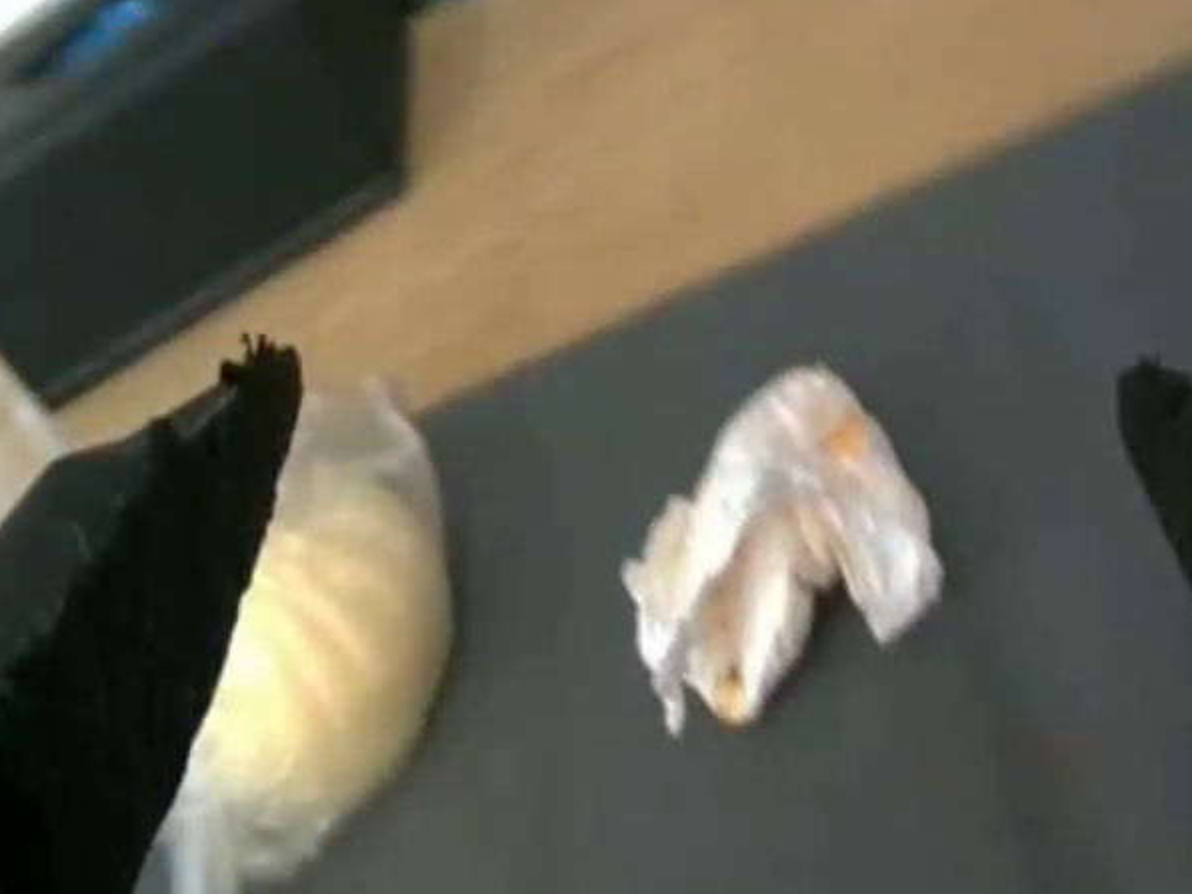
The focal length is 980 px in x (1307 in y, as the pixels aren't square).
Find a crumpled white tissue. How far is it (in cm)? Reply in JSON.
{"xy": [783, 545], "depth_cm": 23.3}
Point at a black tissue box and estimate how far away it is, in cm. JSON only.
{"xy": [167, 161], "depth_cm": 41.3}
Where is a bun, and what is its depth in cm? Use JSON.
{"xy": [321, 643], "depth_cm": 25.2}
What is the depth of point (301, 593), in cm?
25.4
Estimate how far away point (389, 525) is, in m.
0.268
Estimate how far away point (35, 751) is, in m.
0.072
